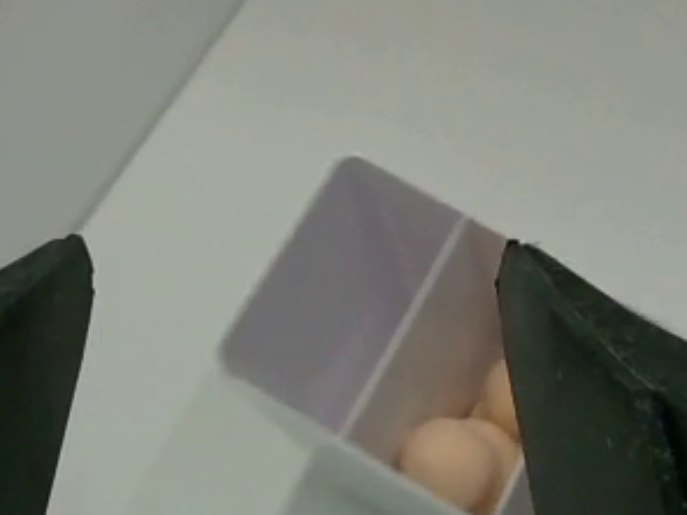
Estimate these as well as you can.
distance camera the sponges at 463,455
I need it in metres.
approximately 0.329 metres
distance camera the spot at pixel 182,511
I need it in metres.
approximately 0.438 metres
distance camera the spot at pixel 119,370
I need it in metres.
approximately 0.490 metres
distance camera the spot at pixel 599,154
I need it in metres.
approximately 0.468 metres
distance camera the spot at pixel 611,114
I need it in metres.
approximately 0.479 metres
